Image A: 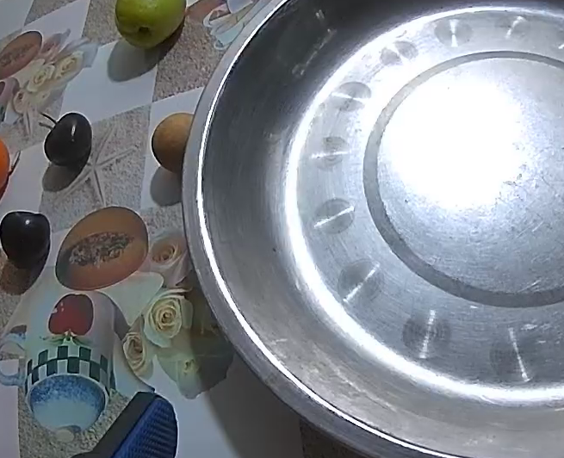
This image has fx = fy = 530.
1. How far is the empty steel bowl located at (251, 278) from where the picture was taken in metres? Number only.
0.177
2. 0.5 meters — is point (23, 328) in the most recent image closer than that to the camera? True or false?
true
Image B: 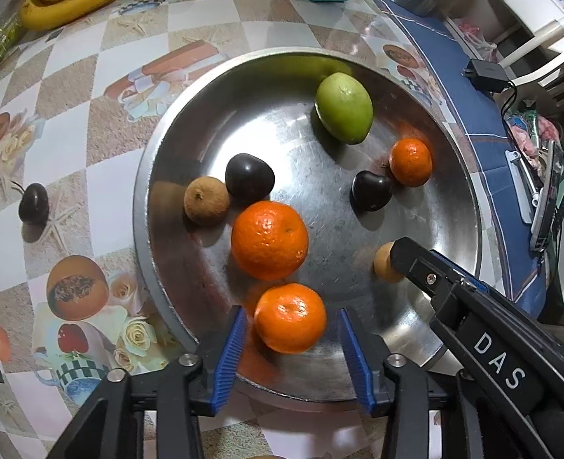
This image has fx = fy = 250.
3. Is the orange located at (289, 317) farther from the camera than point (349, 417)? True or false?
false
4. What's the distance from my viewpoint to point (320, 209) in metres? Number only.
0.162
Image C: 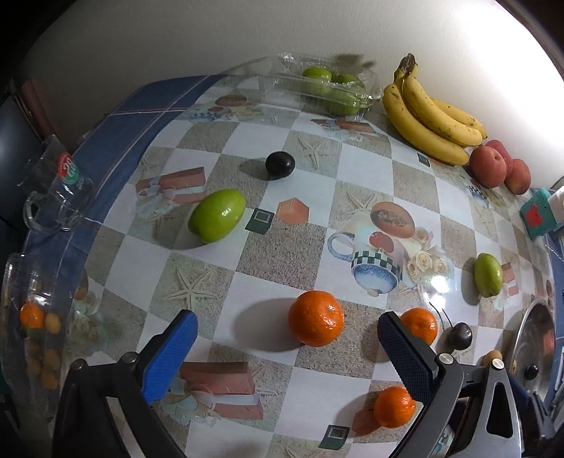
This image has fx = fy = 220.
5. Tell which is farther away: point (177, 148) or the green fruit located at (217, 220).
point (177, 148)
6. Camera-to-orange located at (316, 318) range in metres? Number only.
0.134
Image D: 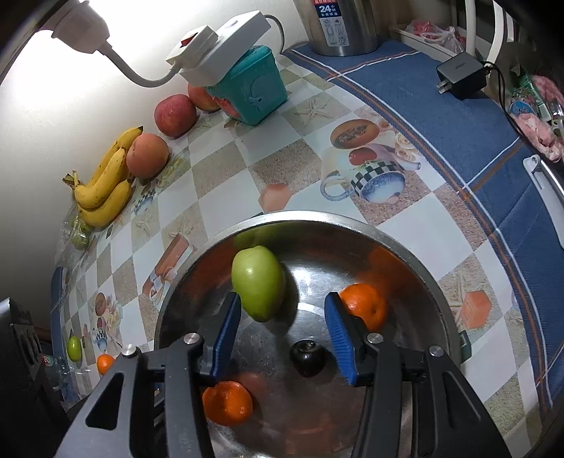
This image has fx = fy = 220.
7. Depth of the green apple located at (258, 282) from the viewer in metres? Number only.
0.138
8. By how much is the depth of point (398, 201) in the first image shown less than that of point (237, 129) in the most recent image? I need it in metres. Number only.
0.059
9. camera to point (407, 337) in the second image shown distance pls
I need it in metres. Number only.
0.151
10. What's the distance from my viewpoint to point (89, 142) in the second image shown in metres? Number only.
0.132
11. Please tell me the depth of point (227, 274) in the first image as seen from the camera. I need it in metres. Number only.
0.171
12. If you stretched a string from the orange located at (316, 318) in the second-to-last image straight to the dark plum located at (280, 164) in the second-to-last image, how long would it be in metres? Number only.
0.145
